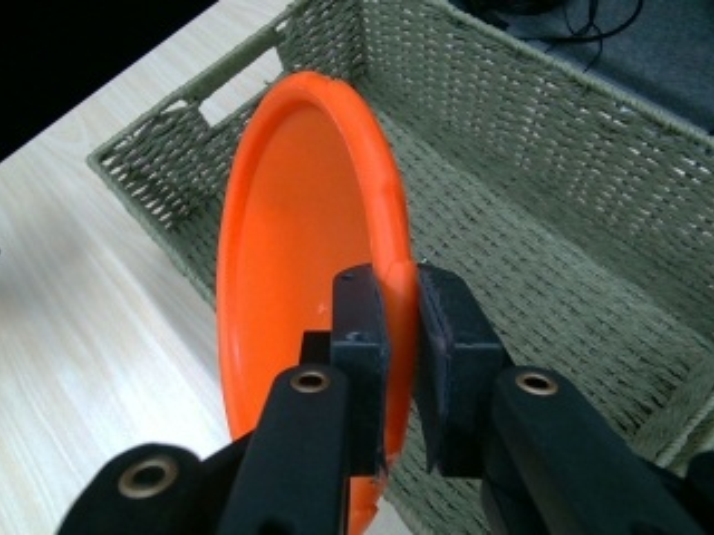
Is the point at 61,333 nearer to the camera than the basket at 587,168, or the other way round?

The basket at 587,168.

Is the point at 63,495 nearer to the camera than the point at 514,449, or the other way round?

The point at 514,449.

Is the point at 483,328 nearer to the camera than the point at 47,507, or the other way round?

The point at 483,328.

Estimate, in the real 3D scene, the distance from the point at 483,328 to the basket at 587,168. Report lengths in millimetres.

318 millimetres.

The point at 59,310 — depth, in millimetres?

430 millimetres.

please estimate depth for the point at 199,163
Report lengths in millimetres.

407 millimetres.

